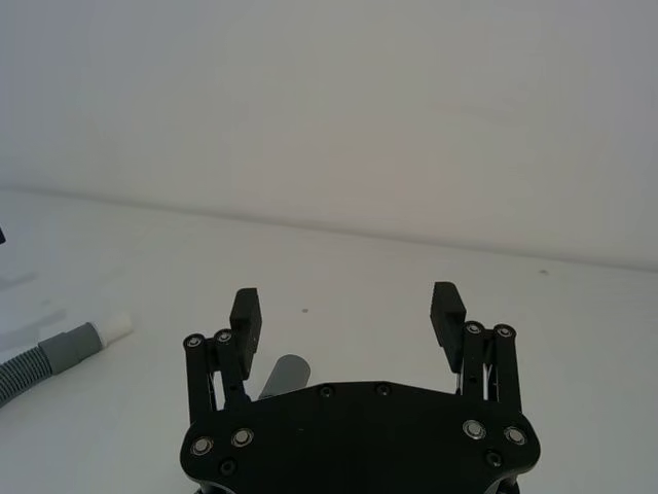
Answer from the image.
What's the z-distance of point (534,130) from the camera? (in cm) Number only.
39.2
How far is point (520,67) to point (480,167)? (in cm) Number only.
10.0
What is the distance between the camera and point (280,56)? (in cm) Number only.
40.9
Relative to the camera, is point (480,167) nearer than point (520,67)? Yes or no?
no
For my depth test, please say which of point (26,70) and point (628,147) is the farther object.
point (26,70)
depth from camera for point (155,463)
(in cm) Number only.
24.7
